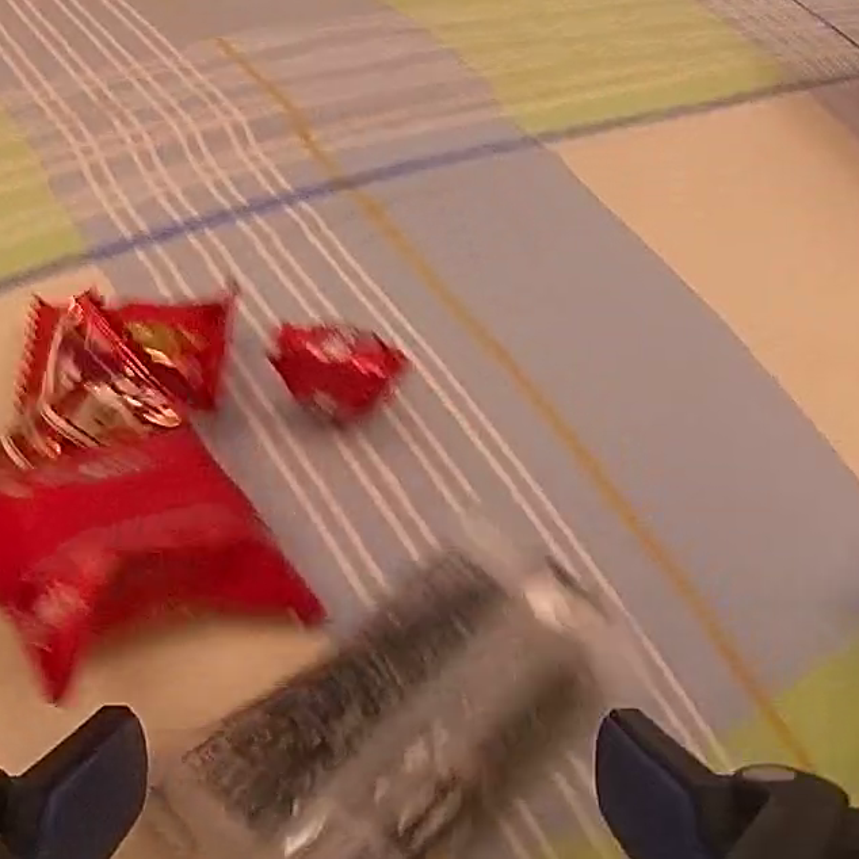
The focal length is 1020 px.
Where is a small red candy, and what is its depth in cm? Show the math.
Pixel: (339, 371)
Endpoints: (275, 338), (387, 394)
Size in the image = √((387 - 275)² + (394 - 338)²) = 125 px
Physical size ≈ 2.7 cm
Depth = focal length × physical size / size in the image = 1020 × 2.7 / 125 = 22.0 cm
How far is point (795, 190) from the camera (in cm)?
32.7
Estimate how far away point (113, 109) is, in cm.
28.3
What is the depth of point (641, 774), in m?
0.12
